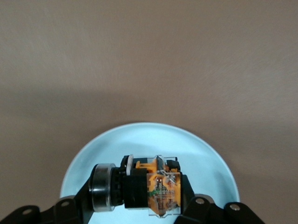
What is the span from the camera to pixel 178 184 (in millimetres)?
126

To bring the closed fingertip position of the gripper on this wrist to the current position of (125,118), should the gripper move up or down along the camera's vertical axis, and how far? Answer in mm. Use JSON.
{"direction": "up", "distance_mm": 58}

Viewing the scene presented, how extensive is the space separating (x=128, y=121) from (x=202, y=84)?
87mm

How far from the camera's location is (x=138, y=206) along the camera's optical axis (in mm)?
126

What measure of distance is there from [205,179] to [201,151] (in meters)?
0.031

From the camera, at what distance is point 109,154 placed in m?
0.194

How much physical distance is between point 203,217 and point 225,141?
0.113 metres

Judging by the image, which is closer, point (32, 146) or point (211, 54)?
point (211, 54)

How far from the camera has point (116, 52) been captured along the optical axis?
0.188m

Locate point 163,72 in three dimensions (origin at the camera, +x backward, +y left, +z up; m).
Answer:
(-0.188, -0.013, 0.043)

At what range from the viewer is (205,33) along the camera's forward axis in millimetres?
182

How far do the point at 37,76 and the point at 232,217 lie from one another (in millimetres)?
217

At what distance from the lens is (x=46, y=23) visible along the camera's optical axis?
0.622ft

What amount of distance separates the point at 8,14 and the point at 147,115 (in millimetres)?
182

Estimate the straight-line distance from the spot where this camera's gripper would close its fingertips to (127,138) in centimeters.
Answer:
4.7

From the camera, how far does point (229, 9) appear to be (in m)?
0.178

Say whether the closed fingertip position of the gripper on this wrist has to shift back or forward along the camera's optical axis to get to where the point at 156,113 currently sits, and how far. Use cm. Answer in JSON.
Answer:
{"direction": "forward", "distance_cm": 2.8}

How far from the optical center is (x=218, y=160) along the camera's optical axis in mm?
182

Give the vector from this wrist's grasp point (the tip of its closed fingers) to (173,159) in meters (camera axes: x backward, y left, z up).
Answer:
(-0.024, -0.034, 0.015)

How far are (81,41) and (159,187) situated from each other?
0.534ft

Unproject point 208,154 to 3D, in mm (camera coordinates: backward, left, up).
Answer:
(-186, -60, -41)

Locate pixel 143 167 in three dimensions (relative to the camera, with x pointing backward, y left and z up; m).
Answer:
(-0.136, 0.005, -0.040)

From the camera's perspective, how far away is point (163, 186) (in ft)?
0.413
